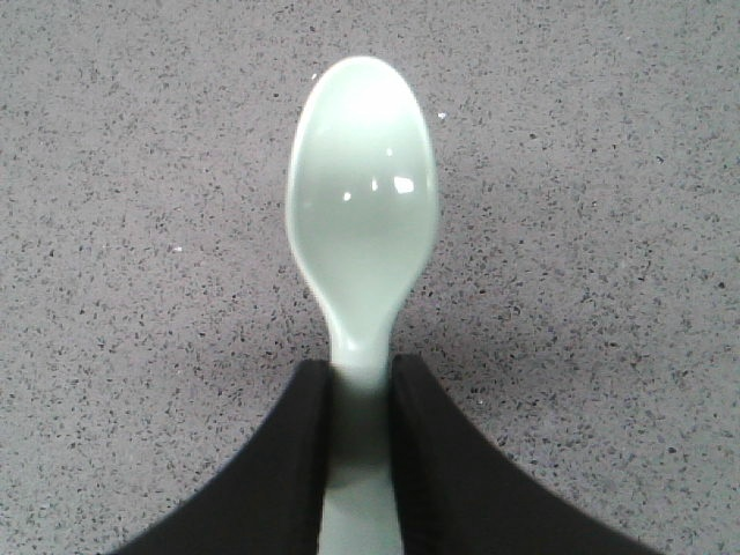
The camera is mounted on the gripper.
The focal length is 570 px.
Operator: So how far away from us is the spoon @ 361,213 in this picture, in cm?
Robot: 13.3 cm
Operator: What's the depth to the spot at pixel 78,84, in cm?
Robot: 33.2 cm
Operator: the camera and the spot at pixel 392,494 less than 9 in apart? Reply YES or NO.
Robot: YES
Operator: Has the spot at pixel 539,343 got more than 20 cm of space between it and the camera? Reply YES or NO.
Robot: YES
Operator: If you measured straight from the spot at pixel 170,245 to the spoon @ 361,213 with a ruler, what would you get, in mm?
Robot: 197 mm
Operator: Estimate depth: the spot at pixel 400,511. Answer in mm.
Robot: 104 mm
